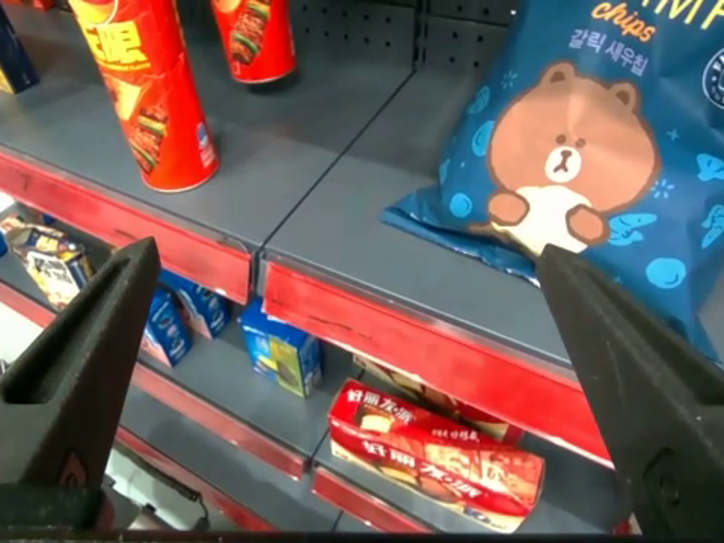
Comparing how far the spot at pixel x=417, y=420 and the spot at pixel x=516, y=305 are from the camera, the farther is the spot at pixel x=417, y=420.
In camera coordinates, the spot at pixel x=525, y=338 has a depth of 30.5 centimetres.
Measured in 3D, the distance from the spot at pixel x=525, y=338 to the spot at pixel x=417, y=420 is 30.1 centimetres.
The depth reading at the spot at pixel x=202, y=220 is 37.3 centimetres.
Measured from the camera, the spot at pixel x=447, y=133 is 43.6 centimetres away.
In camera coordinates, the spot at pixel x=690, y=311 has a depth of 28.4 centimetres.
